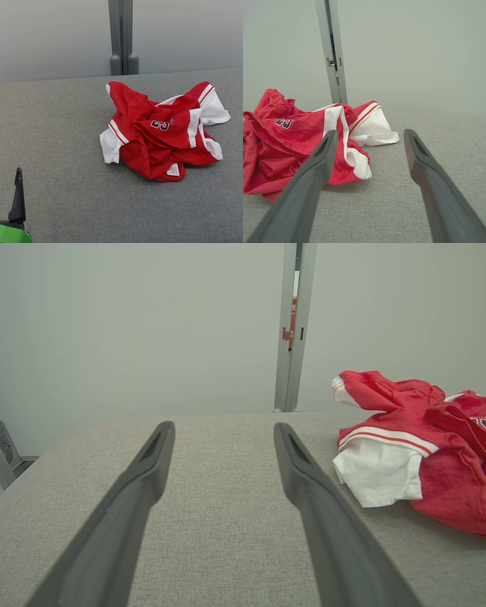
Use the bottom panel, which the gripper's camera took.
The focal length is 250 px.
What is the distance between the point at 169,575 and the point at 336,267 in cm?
77.8

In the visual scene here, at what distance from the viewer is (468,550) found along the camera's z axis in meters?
0.256

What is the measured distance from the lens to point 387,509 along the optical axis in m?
0.296

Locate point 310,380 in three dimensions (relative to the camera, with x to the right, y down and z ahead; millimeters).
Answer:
(211, -141, 807)

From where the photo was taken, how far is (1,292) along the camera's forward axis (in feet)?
1.888

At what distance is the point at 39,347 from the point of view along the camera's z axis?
65.8 centimetres

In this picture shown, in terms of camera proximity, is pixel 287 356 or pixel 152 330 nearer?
pixel 152 330

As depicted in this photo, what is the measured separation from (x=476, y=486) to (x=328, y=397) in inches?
24.36

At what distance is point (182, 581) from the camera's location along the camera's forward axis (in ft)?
0.721

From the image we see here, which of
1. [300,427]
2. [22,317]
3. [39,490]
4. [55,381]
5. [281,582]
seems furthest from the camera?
[55,381]

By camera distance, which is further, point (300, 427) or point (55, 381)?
point (55, 381)

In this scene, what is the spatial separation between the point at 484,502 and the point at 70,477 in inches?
18.69

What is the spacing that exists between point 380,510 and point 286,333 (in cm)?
57.1

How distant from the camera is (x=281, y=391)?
2.679ft

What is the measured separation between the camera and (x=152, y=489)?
0.077m

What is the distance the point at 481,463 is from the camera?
10.35 inches

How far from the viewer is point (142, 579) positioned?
21.9 centimetres

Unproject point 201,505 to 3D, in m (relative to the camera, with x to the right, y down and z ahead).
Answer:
(-0.049, 0.095, 0.291)

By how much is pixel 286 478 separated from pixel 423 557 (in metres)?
0.247

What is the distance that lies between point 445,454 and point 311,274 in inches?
23.46

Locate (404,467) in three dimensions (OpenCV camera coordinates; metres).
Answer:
(0.154, 0.041, 0.253)

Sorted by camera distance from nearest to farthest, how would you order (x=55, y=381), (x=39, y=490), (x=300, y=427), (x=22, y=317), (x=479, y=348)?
1. (x=39, y=490)
2. (x=300, y=427)
3. (x=22, y=317)
4. (x=55, y=381)
5. (x=479, y=348)
